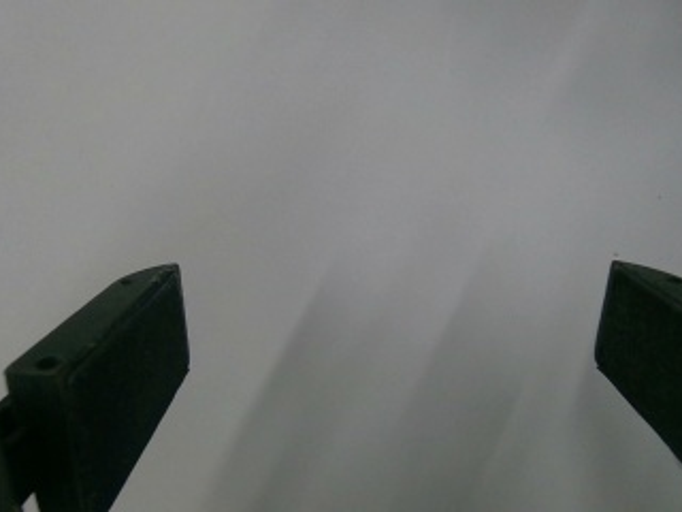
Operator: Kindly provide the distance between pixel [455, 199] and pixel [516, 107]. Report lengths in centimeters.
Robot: The distance is about 4.0 cm.
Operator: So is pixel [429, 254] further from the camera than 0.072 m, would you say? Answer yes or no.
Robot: Yes.
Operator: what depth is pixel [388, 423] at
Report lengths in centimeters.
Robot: Looks like 12.1 cm.
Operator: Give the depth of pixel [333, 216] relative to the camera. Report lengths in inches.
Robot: About 5.8 in.
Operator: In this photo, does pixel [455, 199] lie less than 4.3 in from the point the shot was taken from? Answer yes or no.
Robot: No.
